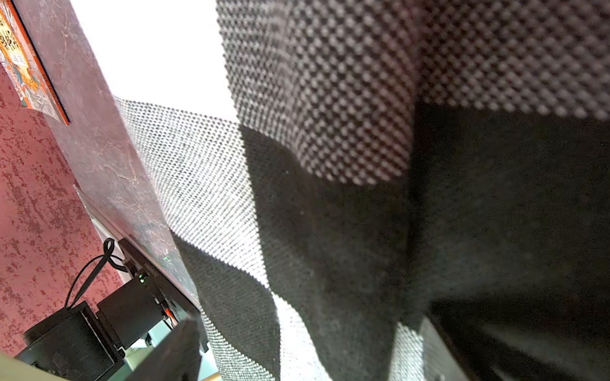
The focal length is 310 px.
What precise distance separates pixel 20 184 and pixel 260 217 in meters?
0.628

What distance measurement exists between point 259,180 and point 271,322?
2.97 inches

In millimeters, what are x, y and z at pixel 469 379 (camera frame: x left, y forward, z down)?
(-37, 74, 39)

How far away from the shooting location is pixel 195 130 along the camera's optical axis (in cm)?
11.1

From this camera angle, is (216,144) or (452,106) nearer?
(452,106)

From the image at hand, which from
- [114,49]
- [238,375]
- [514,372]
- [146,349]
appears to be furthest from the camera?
[146,349]

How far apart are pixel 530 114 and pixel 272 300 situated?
0.372 feet

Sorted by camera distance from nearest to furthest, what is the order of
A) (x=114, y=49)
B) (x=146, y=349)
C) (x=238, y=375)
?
(x=114, y=49) < (x=238, y=375) < (x=146, y=349)

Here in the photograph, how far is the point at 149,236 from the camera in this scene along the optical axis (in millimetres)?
351

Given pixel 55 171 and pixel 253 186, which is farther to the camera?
pixel 55 171

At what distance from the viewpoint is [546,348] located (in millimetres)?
76

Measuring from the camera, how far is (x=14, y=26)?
1.059 ft

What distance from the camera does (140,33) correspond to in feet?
0.381

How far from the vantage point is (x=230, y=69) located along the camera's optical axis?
85 millimetres

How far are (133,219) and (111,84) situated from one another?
264mm

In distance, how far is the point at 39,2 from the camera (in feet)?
0.804

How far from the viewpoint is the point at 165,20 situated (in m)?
0.101

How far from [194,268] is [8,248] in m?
0.593

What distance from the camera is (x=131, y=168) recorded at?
28.1 centimetres

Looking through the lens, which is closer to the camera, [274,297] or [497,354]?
[497,354]

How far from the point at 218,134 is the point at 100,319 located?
36.7 centimetres

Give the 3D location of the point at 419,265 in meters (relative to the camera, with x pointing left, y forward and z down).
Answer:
(-0.032, 0.088, 0.019)

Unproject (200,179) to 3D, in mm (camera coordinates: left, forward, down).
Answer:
(42, 125, -5)
